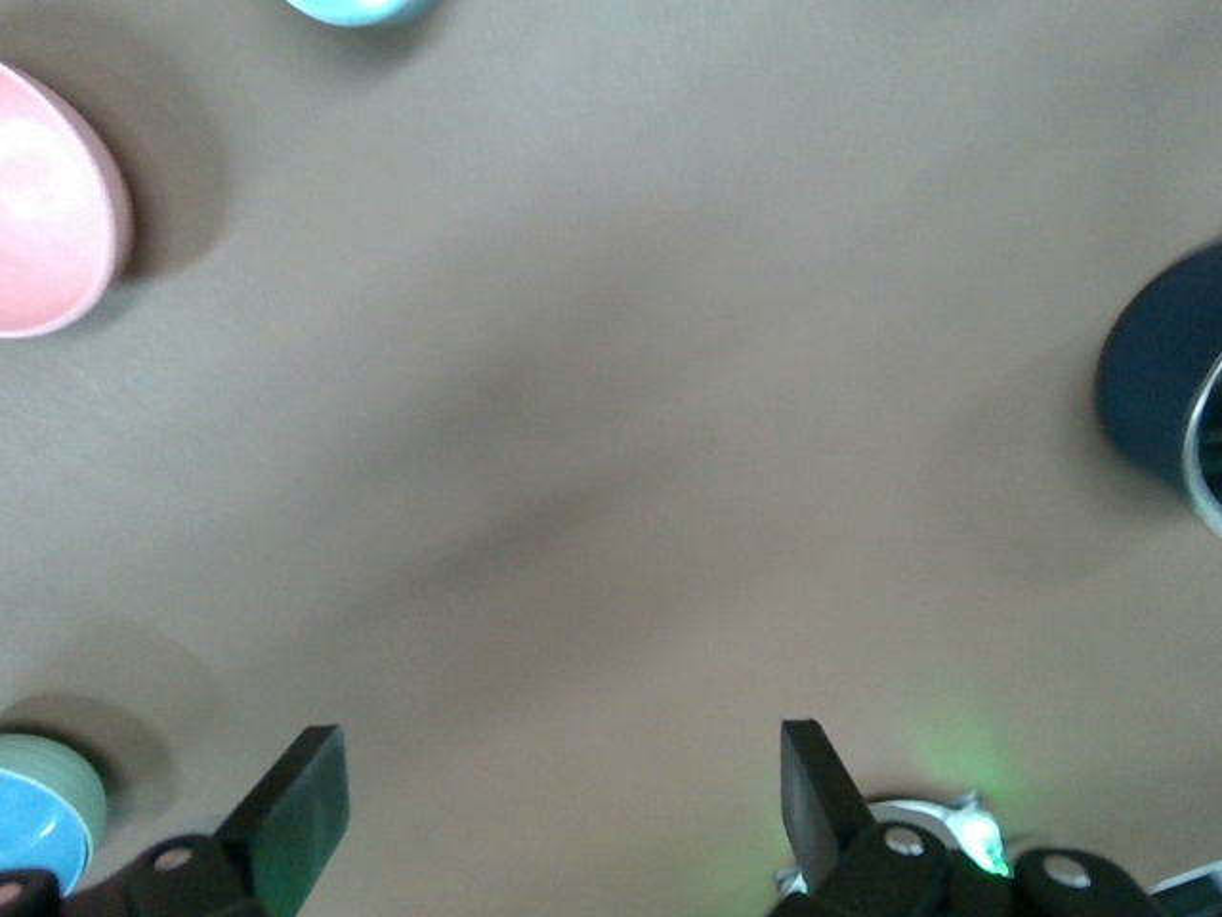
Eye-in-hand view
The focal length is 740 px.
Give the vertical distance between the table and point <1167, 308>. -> 0.8 inches.
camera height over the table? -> 16.7 inches.
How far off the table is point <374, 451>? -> 0.0 inches.
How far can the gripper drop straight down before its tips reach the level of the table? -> 11.8 inches.
